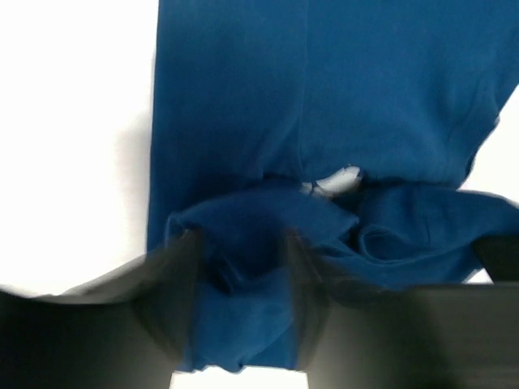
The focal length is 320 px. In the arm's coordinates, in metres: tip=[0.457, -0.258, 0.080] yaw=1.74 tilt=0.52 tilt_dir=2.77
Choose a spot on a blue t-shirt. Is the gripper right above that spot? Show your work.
Blue t-shirt: pixel (280, 93)
Where the gripper would land: (236, 223)
Gap right in the image ≈ 0.032 m
Gap up in the image ≈ 0.056 m
Image right, in the arm's axes = (cos(yaw), sin(yaw)) = (cos(1.74), sin(1.74)) = (-0.168, 0.986)
Image up, in the arm's axes = (-sin(yaw), cos(yaw)) = (-0.986, -0.168)
Move = gap right · image right + gap up · image up = 0.032 · (-0.168, 0.986) + 0.056 · (-0.986, -0.168) = (-0.061, 0.022) m
Goal = tip + move = (0.457, -0.258) + (-0.061, 0.022) = (0.396, -0.236) m
Length of the move = √((-0.061)² + 0.022²) = 0.065 m
Lined up (within 0.02 m)? 0.065 ≥ 0.02, so no
